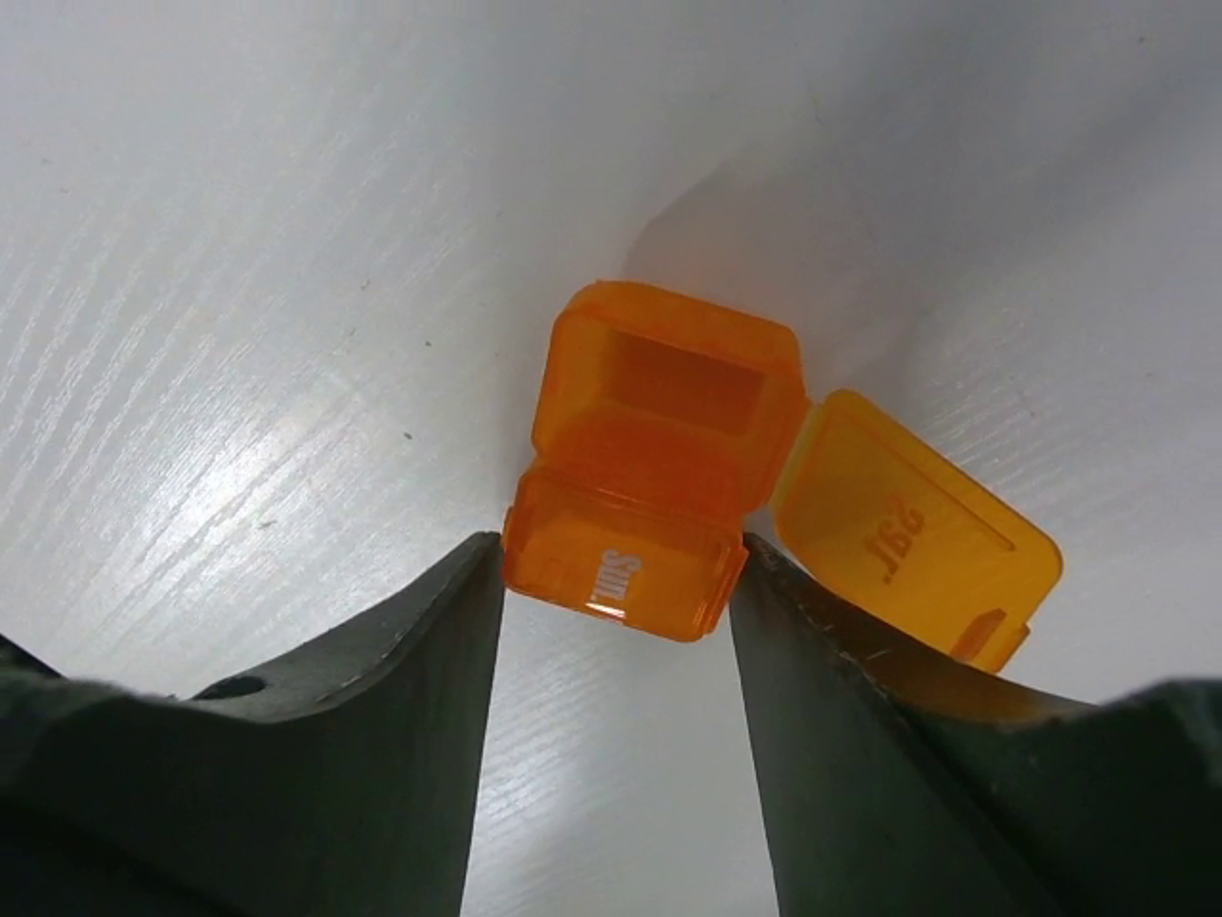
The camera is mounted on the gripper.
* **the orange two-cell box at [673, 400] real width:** 4.0 centimeters
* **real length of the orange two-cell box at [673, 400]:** 5.6 centimeters
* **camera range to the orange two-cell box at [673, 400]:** 11.8 centimeters
